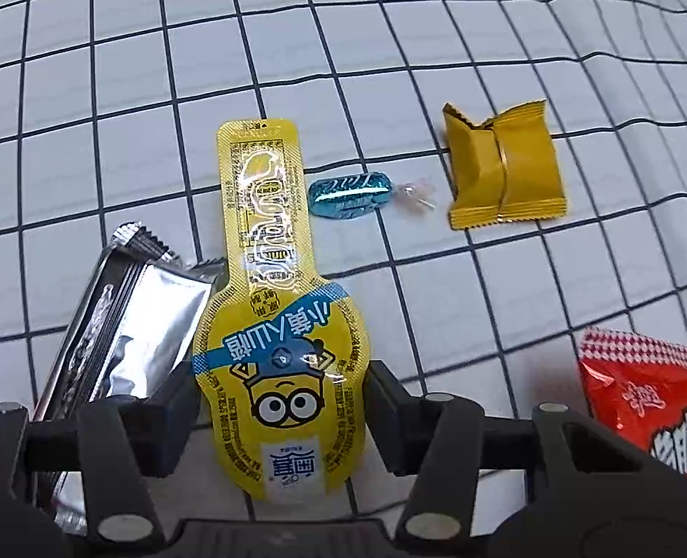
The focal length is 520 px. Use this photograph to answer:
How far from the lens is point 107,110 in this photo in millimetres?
212

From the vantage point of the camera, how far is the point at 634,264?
23.7 cm

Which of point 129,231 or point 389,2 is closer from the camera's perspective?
point 129,231

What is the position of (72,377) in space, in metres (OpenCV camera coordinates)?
(-0.093, 0.036, 0.163)

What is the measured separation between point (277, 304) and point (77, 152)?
0.13 meters

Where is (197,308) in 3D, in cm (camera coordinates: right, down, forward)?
(-5.1, 1.0, 17.8)

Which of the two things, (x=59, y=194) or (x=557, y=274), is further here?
(x=557, y=274)

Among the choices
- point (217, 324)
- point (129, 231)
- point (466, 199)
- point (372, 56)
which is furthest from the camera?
point (372, 56)

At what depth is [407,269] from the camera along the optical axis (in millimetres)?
215

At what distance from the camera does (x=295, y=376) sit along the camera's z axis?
0.472 ft

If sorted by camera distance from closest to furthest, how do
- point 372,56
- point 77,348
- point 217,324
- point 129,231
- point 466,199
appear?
1. point 217,324
2. point 77,348
3. point 129,231
4. point 466,199
5. point 372,56

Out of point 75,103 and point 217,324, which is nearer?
point 217,324

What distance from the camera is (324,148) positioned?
0.22m

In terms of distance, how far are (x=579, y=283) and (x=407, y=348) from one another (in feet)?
0.30

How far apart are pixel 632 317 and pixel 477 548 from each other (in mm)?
210

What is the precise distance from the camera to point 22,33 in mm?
216

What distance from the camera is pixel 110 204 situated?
0.661 feet

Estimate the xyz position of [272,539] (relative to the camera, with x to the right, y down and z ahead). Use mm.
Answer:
(-8, 33, 60)

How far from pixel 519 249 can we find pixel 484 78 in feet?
0.30

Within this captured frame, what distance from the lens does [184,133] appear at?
215 mm

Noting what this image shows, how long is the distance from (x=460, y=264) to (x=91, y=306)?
0.15 metres

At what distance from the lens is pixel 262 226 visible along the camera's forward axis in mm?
151

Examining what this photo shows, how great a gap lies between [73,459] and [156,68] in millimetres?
195
